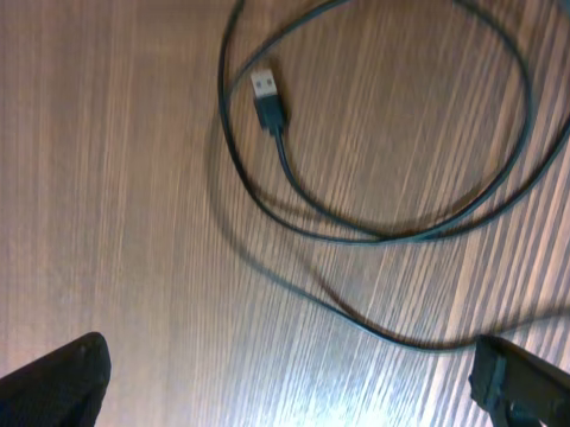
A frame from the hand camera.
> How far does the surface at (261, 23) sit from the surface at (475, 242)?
The distance is about 6.2 inches.
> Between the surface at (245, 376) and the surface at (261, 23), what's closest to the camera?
Closer: the surface at (261, 23)
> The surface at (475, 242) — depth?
It's about 6.8 inches away.
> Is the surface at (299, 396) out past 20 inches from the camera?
No.
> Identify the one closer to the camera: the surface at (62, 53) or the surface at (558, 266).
The surface at (558, 266), it seems.
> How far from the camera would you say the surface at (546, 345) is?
It's roughly 6.5 inches from the lens.
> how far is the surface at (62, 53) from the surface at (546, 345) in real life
roughly 14.0 inches
